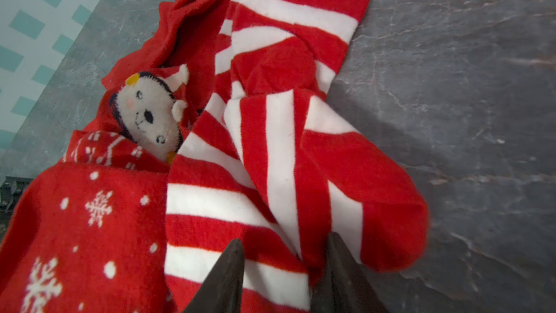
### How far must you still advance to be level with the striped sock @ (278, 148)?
2.8 cm

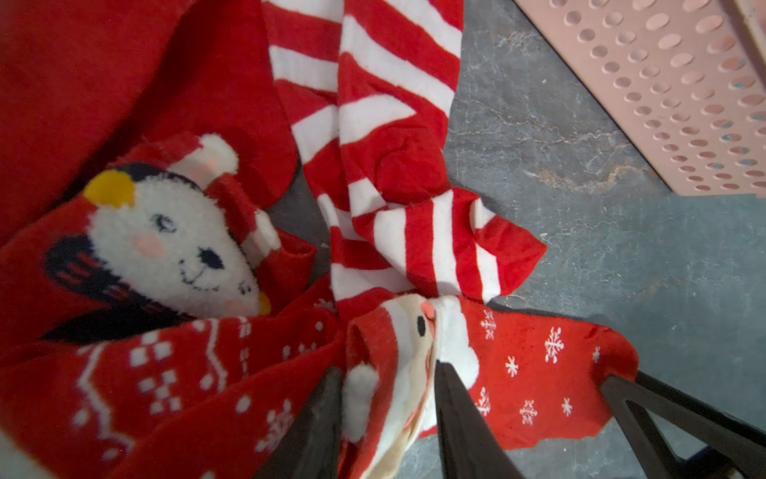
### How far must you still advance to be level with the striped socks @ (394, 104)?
7.6 cm

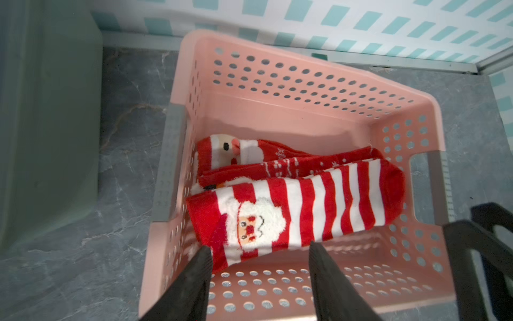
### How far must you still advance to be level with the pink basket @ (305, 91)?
16.7 cm

